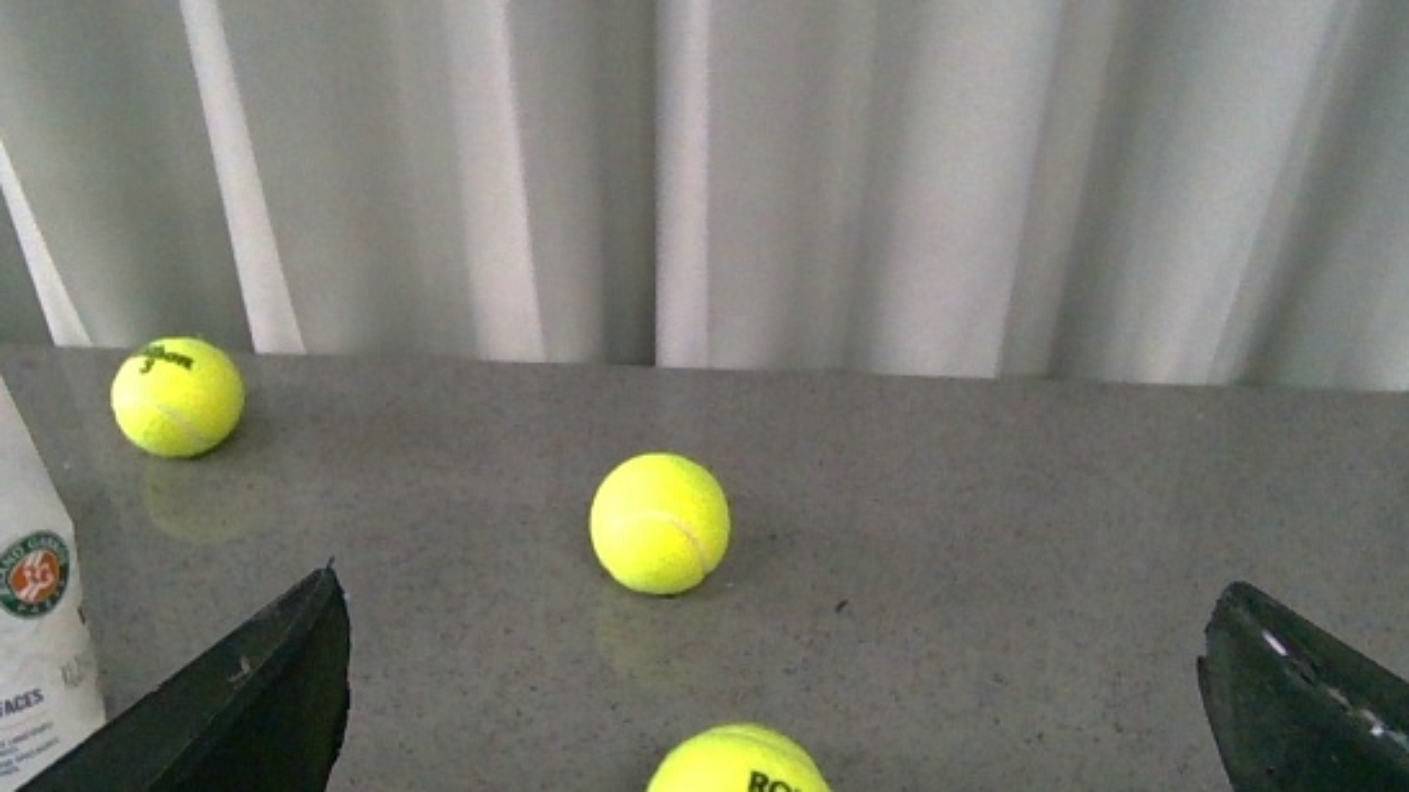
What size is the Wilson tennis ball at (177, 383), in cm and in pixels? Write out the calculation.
Physical size ≈ 6.9 cm
Endpoints: (177, 338), (177, 456)
Size in the image = 456 − 338 = 118 px
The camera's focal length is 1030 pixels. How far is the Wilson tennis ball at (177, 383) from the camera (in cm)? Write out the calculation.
Distance from the camera = focal length × physical size ÷ size in the image = 1030 × 6.9 ÷ 118 = 60.2 cm
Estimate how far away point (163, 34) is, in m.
0.625
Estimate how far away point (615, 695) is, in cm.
45.3
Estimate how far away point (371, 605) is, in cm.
50.4
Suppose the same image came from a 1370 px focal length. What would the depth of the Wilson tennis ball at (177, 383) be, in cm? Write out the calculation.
Distance from the camera = focal length × physical size ÷ size in the image = 1370 × 6.9 ÷ 118 = 80.1 cm
